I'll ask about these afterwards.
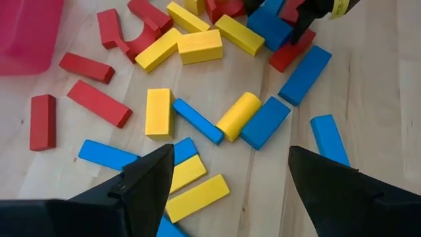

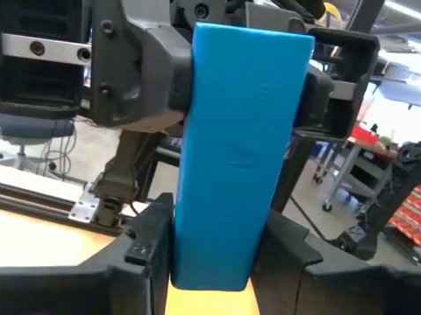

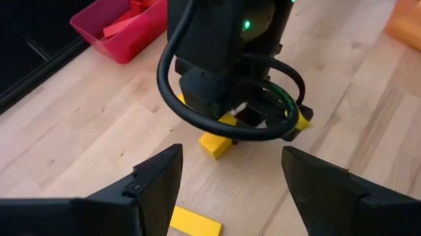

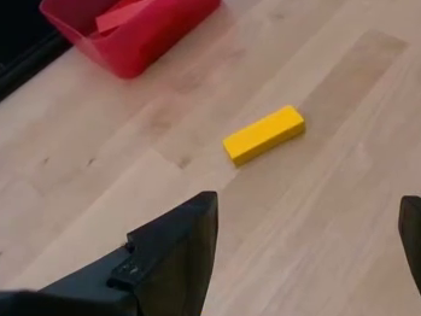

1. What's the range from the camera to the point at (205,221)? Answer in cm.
9.3
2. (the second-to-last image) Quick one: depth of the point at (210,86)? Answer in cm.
20.6
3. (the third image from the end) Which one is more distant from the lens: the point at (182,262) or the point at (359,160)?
point at (359,160)
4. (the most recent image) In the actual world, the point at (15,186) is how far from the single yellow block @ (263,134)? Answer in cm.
25.5
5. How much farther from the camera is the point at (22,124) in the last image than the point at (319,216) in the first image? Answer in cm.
38.7
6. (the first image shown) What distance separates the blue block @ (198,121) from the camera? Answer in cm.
26.5
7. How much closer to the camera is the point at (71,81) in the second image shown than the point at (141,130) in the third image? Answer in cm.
22.1
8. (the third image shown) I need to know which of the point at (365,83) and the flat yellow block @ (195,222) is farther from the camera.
point at (365,83)
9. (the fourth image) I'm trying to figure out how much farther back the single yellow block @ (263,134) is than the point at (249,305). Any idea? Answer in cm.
6.1
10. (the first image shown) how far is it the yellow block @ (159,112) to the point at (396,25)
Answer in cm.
37.8
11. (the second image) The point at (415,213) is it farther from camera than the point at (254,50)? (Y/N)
Y
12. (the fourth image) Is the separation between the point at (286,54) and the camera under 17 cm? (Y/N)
N
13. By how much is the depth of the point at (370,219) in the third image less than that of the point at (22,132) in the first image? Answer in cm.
24.1
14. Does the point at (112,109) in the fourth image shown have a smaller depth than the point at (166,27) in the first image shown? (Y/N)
N
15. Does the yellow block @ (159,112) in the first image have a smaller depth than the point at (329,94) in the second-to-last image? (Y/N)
Y
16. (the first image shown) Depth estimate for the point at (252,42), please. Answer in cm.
30.5
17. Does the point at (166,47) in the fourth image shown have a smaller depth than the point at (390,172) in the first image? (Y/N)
N
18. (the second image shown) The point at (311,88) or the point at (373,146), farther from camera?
point at (373,146)
